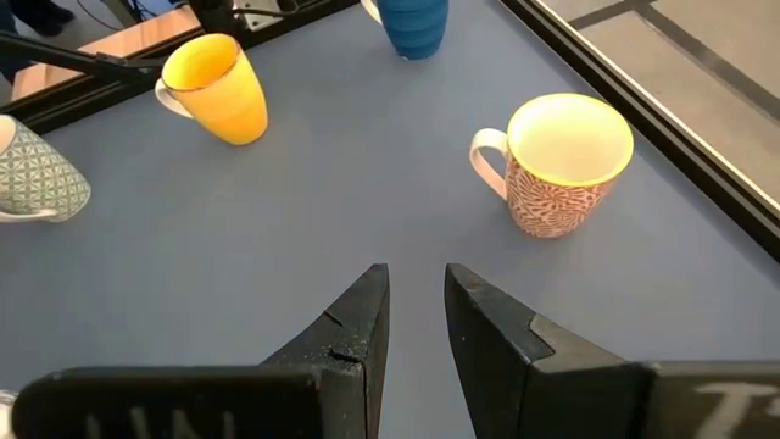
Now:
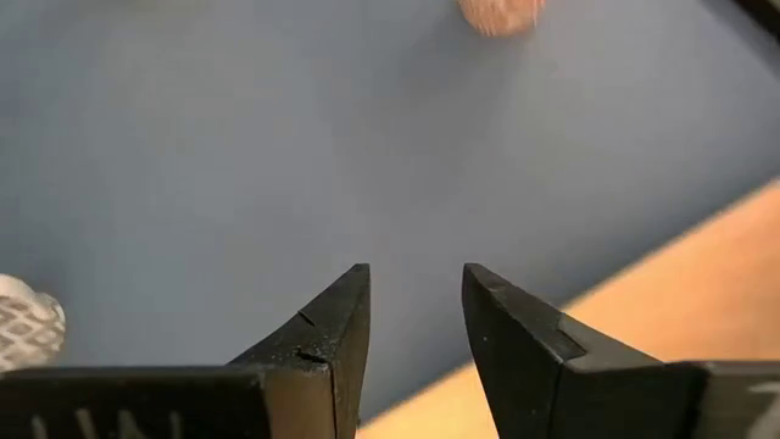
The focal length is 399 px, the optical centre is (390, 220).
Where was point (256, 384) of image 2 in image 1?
on the gripper
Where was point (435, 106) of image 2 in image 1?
hidden
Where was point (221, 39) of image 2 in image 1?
[301, 201]
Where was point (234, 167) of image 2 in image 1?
[290, 316]
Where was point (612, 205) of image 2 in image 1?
hidden
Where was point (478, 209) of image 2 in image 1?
hidden
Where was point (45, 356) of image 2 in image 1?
out of view
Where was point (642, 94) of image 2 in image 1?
[675, 310]
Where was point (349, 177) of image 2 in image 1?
[393, 345]
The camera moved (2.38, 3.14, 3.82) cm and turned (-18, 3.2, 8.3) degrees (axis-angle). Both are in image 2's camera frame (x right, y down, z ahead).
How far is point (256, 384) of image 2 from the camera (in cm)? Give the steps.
In image 1: it moves with the camera, so can't triangulate
Estimated depth ≈ 3.6 cm
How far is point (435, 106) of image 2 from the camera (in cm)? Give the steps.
In image 1: hidden, so can't triangulate
Estimated depth ≈ 31.9 cm
